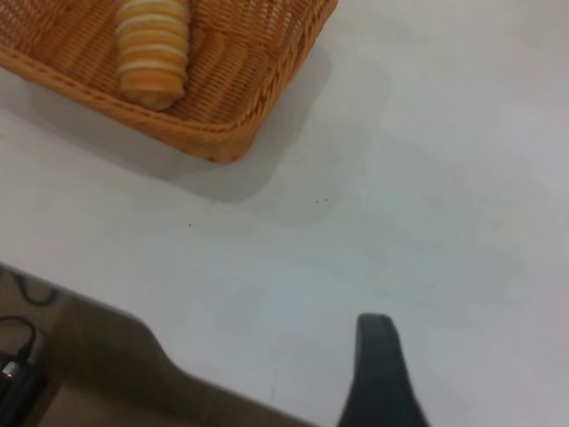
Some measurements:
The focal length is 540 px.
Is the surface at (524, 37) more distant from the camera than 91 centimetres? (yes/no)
No.
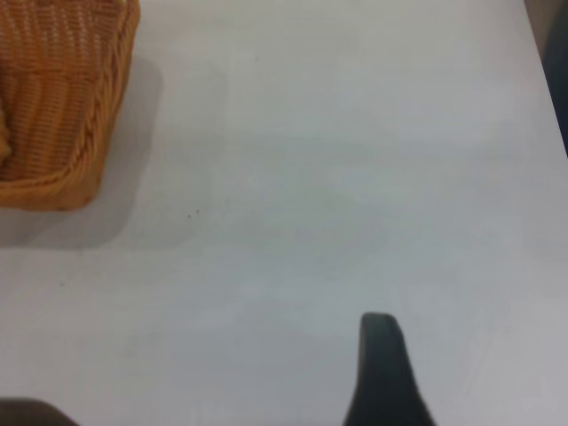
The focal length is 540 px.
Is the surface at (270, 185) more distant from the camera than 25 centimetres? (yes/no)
Yes.
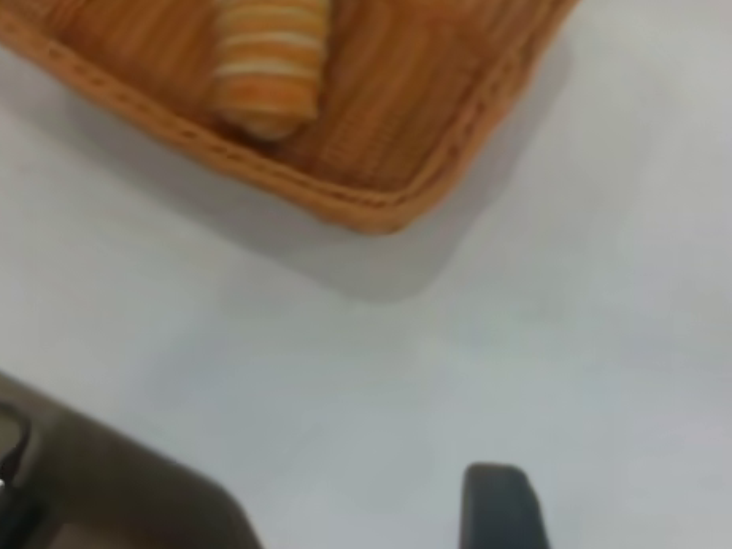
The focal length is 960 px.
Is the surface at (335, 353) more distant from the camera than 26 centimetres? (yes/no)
Yes.
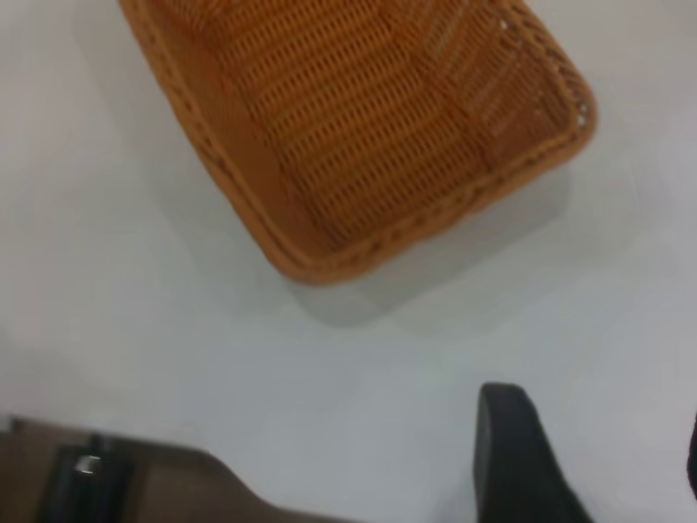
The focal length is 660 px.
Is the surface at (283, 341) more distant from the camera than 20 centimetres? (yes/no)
Yes.
